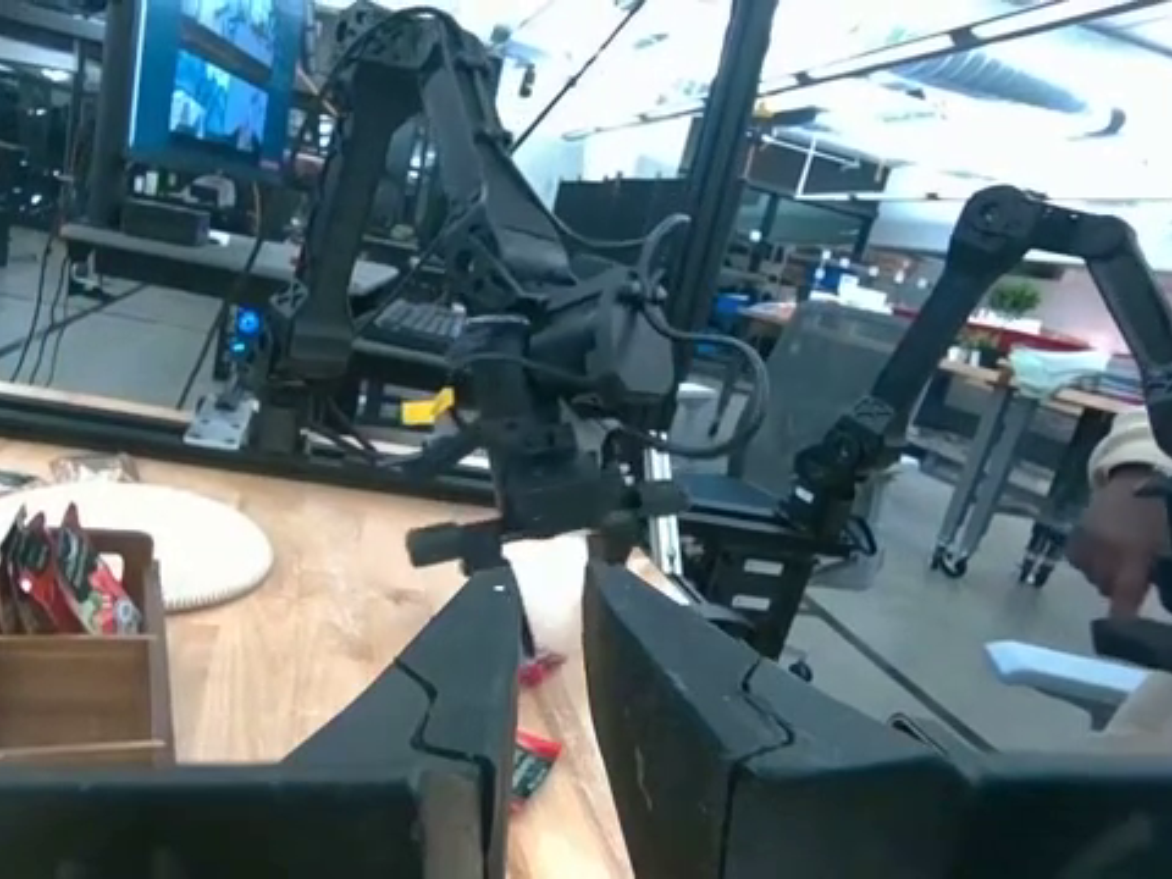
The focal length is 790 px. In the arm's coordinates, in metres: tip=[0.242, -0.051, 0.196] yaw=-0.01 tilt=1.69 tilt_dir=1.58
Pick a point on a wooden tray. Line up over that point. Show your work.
Wooden tray: pixel (59, 704)
Going straight down, the gripper lands: below the picture
Offset right in the picture ≈ -0.157 m
Offset up in the picture ≈ 0.210 m
Picture right, in the arm's axes = (cos(yaw), sin(yaw)) = (cos(-0.01), sin(-0.01)) = (1.000, -0.010)
Picture up, in the arm's axes = (-sin(yaw), cos(yaw)) = (0.010, 1.000)
Move = offset right * picture right + offset up * picture up = -0.157 * (1.000, -0.010) + 0.210 * (0.010, 1.000) = (-0.155, 0.212) m
Target = tip + move = (0.242, -0.051) + (-0.155, 0.212) = (0.087, 0.161) m
Distance to move = sqrt((-0.155)^2 + 0.212^2) = 0.263 m
Already lined up (within 0.02 m)? 0.263 >= 0.02, so no
